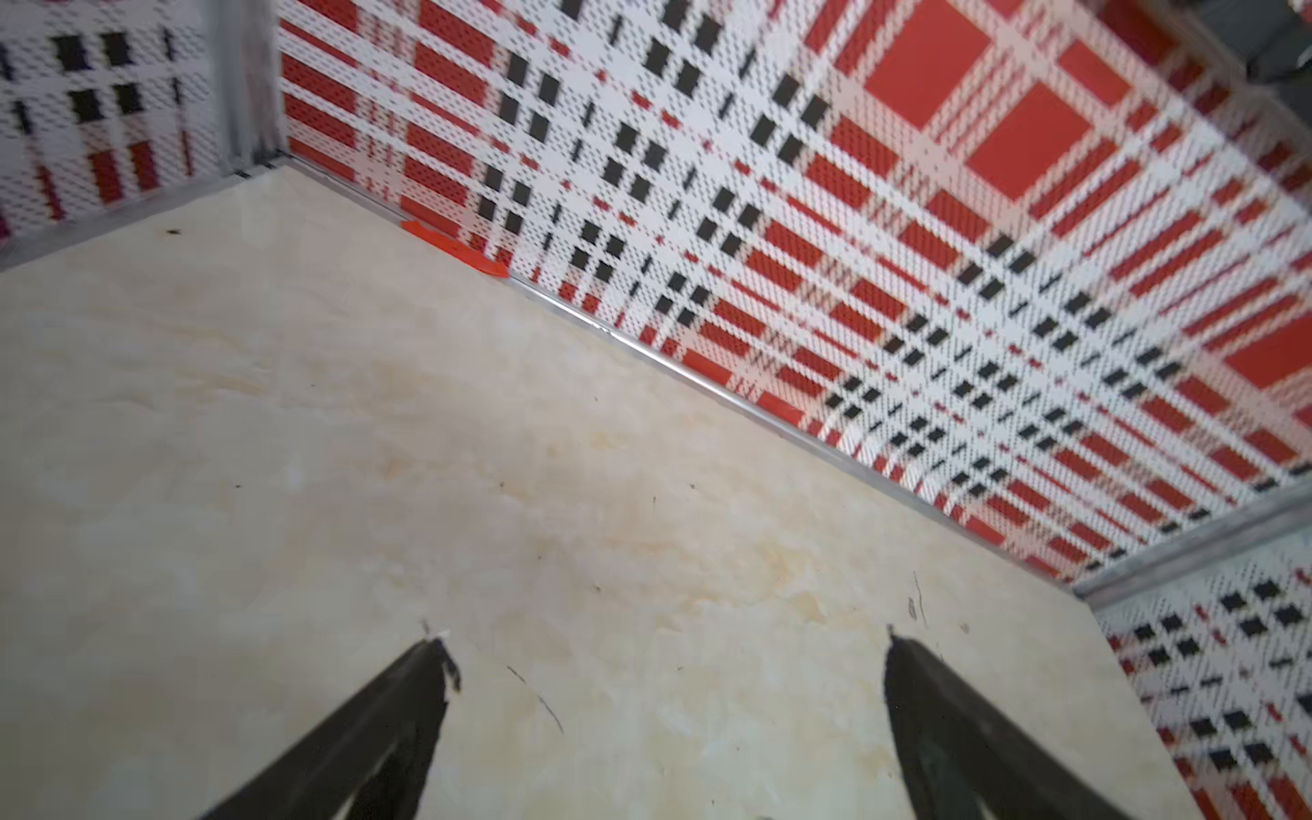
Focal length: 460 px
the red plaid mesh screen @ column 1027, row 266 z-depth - 46.3 centimetres
